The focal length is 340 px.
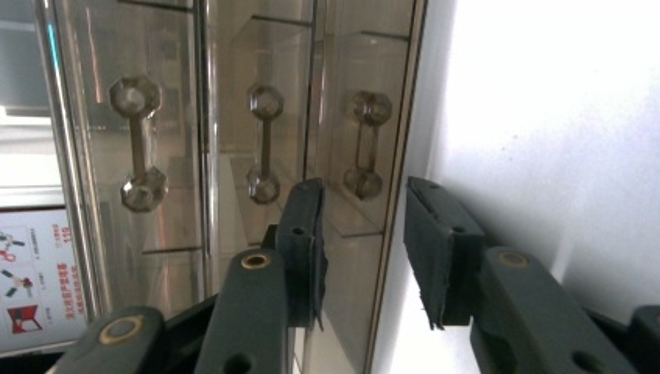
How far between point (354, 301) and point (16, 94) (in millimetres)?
1596

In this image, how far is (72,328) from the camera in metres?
1.341

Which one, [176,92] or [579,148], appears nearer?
[579,148]

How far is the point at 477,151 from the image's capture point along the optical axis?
9.4 cm

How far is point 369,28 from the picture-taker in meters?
0.106

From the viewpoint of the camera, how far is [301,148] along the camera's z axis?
4.31 inches

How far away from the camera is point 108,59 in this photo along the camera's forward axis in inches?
3.38

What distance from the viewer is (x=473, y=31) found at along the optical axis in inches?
3.66

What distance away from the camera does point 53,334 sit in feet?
4.362

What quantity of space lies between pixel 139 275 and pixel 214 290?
22mm

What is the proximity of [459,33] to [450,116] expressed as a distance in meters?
0.024

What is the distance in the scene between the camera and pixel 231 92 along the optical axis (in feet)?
0.322

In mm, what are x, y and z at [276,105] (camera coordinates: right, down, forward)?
(-16, -24, 100)

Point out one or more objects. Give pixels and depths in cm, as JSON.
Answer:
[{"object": "table", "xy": [551, 134], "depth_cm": 7.4}]

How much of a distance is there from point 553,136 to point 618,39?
20 millimetres

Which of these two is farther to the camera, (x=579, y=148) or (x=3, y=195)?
(x=3, y=195)

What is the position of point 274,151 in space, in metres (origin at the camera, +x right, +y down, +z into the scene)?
(-0.018, -0.011, 0.106)

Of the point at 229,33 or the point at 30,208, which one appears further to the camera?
the point at 30,208
